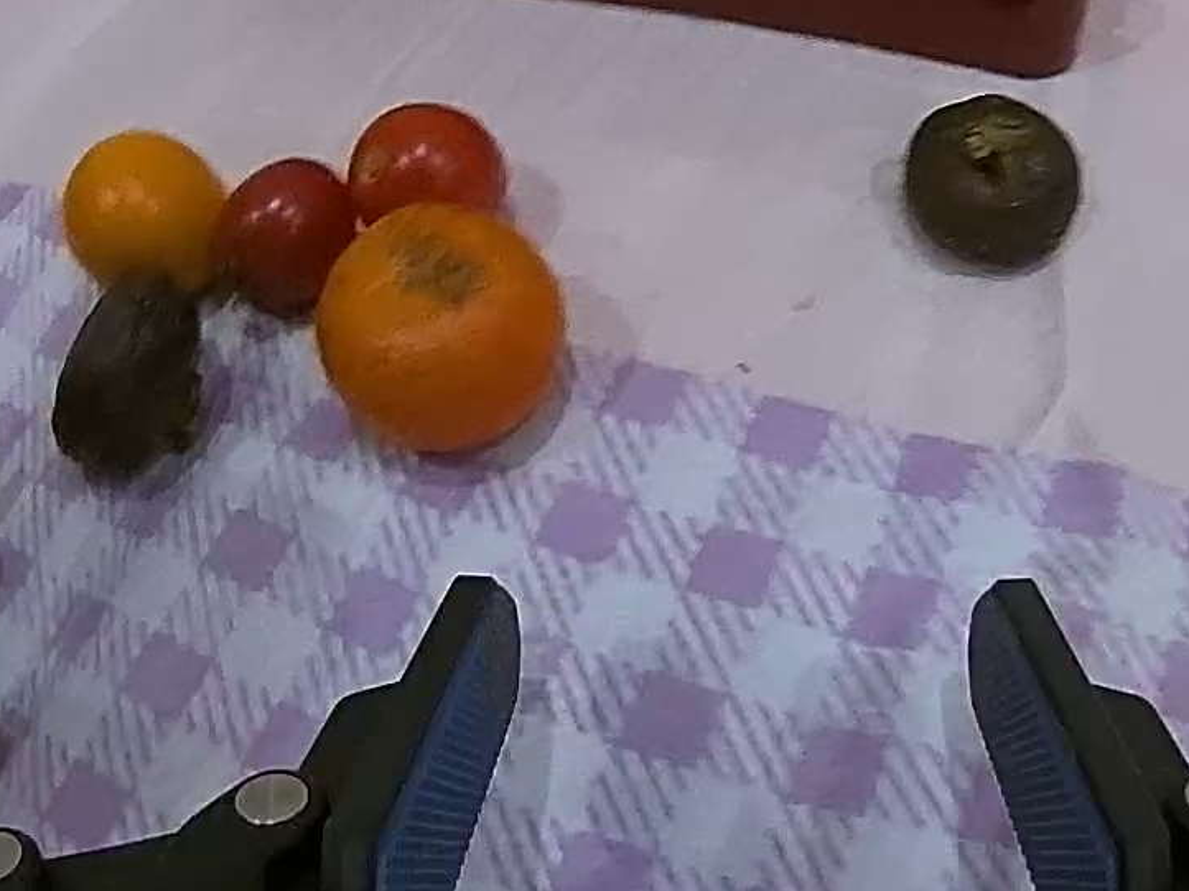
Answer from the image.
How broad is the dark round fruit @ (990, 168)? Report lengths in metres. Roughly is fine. 0.03 metres
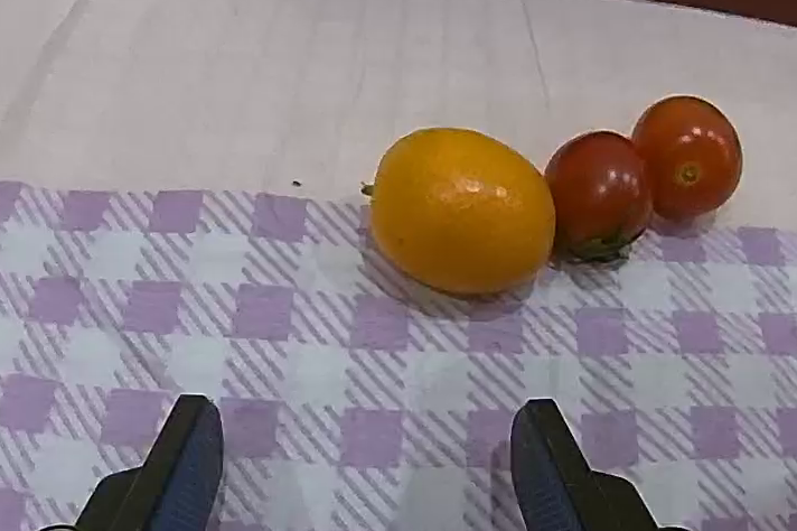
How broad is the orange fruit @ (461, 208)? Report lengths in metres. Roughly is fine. 0.04 metres
